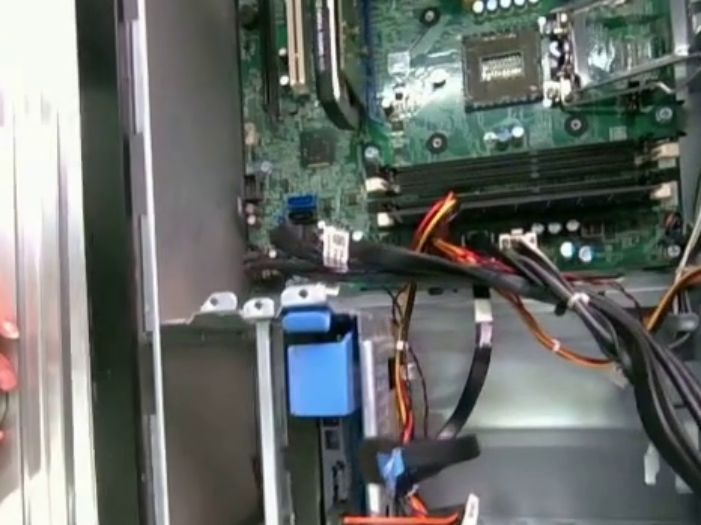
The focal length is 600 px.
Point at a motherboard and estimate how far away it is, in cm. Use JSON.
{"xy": [403, 88], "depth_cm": 34.8}
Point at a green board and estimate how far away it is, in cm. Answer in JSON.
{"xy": [420, 35], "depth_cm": 34.6}
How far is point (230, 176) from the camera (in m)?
0.359
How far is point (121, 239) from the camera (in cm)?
22.3
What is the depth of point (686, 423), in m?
0.230
